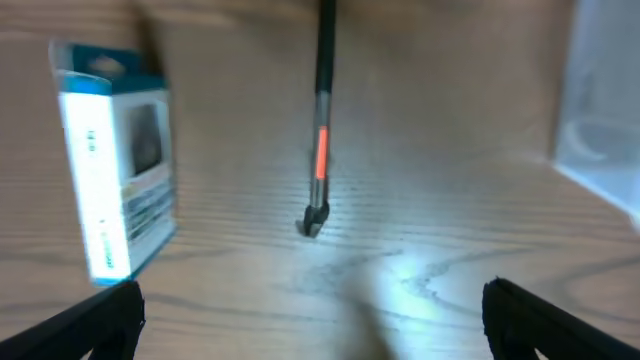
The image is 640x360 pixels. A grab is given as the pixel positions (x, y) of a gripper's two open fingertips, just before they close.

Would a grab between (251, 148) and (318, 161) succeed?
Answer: No

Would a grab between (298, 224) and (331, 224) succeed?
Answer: No

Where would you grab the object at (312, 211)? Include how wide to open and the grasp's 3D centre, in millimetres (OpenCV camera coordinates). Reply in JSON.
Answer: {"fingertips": [[300, 178], [338, 184]], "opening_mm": 29, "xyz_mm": [-2, 1, 251]}

